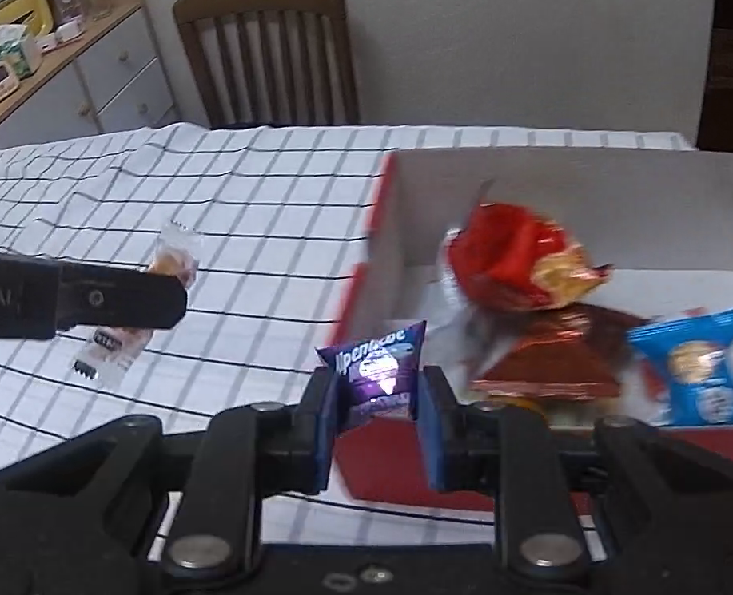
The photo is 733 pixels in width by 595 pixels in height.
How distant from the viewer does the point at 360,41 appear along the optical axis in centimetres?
119.6

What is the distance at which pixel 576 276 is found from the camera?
1.070 feet

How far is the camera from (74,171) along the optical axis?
2.186 feet

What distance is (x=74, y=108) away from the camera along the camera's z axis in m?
1.01

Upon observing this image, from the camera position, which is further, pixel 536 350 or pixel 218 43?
pixel 218 43

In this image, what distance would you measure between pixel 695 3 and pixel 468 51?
0.51m

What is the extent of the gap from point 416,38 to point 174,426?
3.400 ft

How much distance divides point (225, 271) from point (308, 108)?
2.837 ft

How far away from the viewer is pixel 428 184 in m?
0.40

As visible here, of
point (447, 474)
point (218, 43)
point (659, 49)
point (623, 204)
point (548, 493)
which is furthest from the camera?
point (218, 43)

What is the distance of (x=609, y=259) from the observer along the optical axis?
0.42m

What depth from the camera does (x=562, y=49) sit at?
112.7 cm

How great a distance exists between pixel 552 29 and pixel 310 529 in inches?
43.94

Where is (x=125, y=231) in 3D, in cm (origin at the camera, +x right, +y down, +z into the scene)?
(-24.1, -6.3, 56.0)

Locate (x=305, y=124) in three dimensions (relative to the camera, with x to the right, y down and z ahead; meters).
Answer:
(-0.137, -0.386, 1.288)

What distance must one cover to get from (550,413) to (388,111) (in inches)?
43.38

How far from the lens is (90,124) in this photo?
1059 mm

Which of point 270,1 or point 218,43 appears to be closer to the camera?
point 270,1

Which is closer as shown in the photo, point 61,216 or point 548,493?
point 548,493

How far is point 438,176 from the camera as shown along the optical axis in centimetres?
39.9

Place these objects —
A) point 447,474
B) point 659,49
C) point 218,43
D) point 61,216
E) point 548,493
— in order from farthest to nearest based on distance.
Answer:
point 218,43, point 659,49, point 61,216, point 447,474, point 548,493

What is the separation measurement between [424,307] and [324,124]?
0.94 m

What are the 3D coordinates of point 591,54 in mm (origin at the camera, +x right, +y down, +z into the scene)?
(478, -507, 1120)
